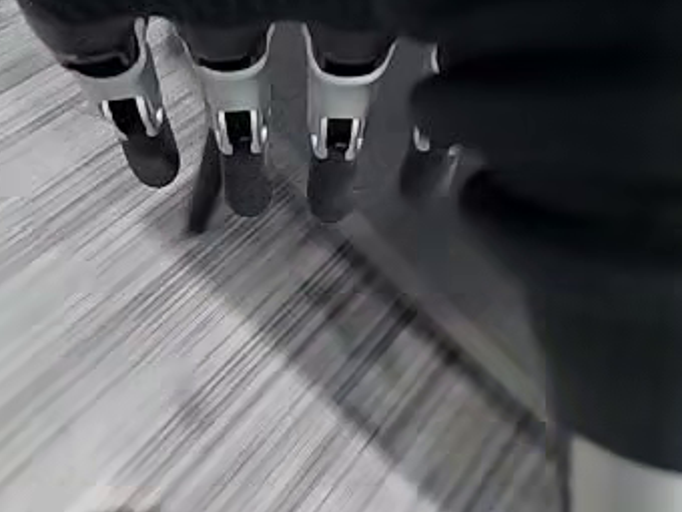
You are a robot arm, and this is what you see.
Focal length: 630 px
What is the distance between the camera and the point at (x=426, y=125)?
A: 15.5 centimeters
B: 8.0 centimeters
B: 8.0 centimeters

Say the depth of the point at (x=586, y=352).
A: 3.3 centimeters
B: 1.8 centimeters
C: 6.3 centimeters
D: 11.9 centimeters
C: 6.3 centimeters

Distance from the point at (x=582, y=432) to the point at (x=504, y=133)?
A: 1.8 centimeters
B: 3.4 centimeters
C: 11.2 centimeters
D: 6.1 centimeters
B: 3.4 centimeters

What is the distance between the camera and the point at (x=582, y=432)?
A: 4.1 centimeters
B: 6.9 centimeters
B: 6.9 centimeters

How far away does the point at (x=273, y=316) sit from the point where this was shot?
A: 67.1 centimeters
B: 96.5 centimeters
A: 67.1 centimeters

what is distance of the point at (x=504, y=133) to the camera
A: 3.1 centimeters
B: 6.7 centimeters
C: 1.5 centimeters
B: 6.7 centimeters

